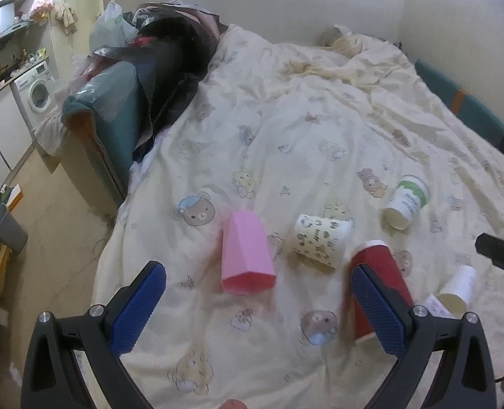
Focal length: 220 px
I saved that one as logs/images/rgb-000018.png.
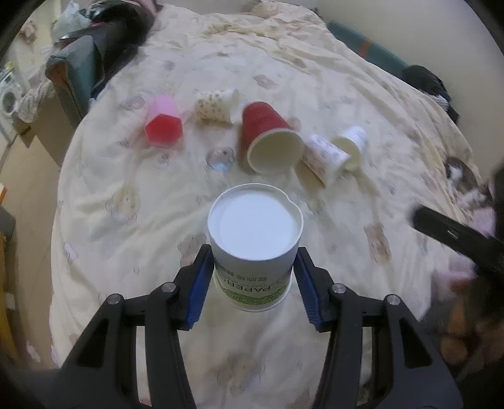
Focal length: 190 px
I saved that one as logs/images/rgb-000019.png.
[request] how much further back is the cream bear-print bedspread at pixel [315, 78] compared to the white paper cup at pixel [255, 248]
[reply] ~40.9 cm
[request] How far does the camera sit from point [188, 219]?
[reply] ~24.9 cm
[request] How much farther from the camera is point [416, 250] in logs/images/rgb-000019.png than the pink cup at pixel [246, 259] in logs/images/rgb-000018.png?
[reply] 4.0 cm
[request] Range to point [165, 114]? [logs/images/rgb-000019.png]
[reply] ~25.3 cm
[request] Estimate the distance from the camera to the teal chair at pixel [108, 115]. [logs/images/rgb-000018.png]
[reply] ~27.9 cm
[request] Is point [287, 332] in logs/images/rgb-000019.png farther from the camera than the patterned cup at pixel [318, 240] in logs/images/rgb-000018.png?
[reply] No
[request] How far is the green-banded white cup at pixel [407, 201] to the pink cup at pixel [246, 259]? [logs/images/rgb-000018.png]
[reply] ~27.2 cm
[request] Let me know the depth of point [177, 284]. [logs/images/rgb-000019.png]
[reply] ~7.7 cm
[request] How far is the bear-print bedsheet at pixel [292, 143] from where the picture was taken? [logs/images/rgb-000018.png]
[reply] ~43.1 cm
